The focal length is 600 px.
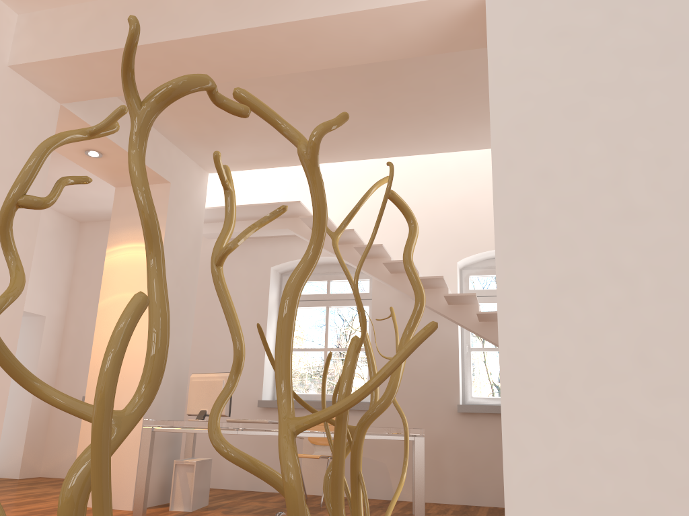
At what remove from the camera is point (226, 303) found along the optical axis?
0.62 meters

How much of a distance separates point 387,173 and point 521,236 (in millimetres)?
7172

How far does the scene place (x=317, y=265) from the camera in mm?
7668

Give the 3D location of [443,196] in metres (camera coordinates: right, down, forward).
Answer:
(1.17, -0.73, 7.09)

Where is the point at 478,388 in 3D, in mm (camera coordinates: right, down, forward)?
(1884, 1846, 8416)

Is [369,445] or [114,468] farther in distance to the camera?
[369,445]

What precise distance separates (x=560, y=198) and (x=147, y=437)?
16.4ft

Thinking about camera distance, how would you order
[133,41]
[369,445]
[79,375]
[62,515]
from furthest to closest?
1. [79,375]
2. [369,445]
3. [133,41]
4. [62,515]

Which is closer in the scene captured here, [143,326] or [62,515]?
[62,515]

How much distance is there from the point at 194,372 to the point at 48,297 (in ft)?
7.40

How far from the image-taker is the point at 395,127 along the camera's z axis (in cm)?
546

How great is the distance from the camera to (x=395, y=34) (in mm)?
3522

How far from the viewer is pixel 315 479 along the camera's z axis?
6606 millimetres

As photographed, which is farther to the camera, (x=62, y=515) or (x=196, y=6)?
(x=196, y=6)

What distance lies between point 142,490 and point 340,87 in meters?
3.55

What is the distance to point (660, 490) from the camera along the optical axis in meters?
0.25

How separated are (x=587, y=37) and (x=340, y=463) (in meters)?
0.39

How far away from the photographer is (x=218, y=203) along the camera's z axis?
791 centimetres

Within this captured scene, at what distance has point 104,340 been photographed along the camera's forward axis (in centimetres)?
557

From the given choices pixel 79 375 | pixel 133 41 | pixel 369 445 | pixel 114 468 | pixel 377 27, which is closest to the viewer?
pixel 133 41

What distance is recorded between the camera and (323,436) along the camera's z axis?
15.2ft

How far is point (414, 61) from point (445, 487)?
4286 mm

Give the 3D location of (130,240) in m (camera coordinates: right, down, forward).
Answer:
(-2.07, -0.17, 5.79)
